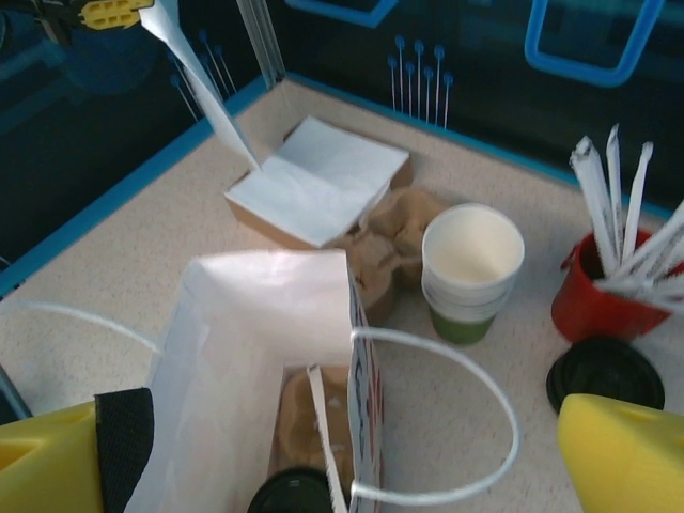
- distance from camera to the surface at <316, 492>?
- 12.7 in
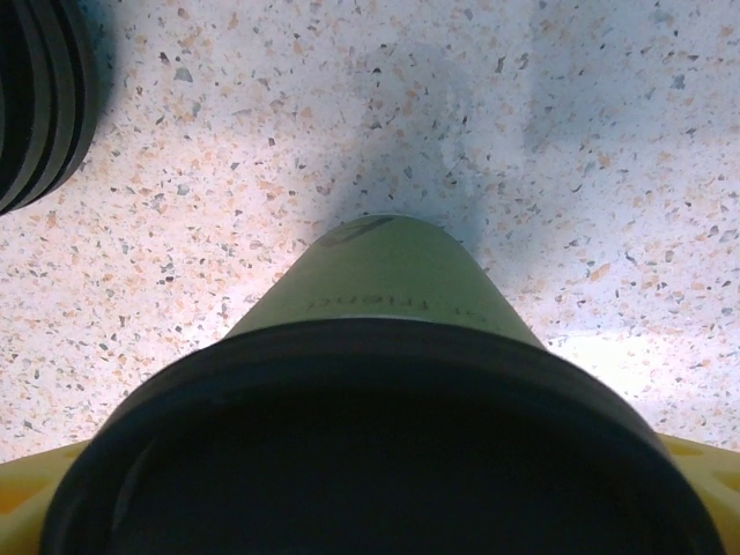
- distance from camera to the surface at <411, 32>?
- 5.1 in
